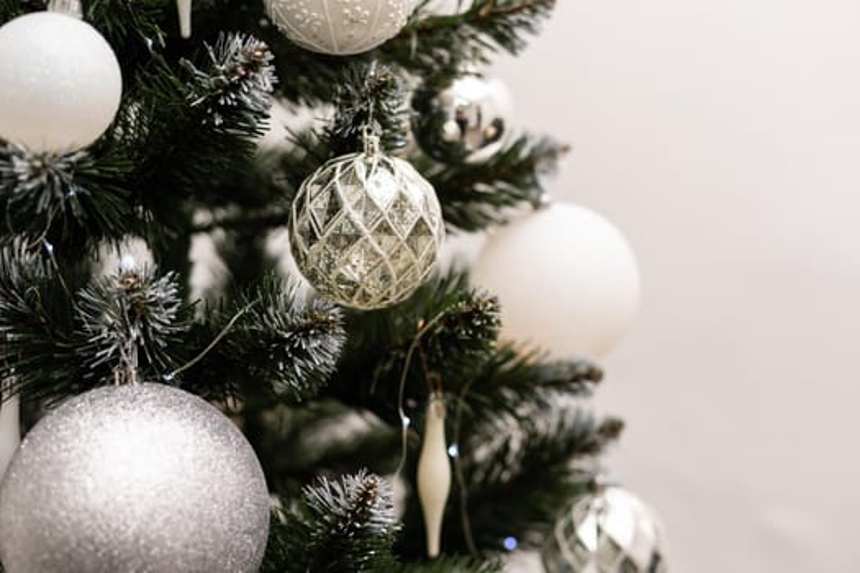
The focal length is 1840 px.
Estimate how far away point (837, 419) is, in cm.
121.5
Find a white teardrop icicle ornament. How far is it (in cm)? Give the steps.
Position in the image: (434, 473)
Endpoints: (433, 555), (438, 393)
Span in the image = √((438 - 433)² + (555 - 393)²) = 162 px
Real span ≈ 7.8 cm
Distance = focal length × real span / span in the image = 1840 × 7.8 / 162 = 88.6 cm
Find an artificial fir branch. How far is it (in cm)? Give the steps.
Position in the image: (518, 477)
Endpoints: (407, 554), (616, 419)
Span in the image = √((616 - 407)² + (554 - 419)²) = 249 px
Real span ≈ 13.5 cm
Distance = focal length × real span / span in the image = 1840 × 13.5 / 249 = 99.8 cm
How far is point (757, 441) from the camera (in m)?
1.243
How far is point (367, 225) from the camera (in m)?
0.769
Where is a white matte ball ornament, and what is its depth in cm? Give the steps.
Position in the image: (561, 280)
Endpoints: (490, 238), (629, 323)
Span in the image = √((629 - 490)² + (323 - 238)²) = 163 px
Real span ≈ 8.4 cm
Distance = focal length × real span / span in the image = 1840 × 8.4 / 163 = 94.8 cm
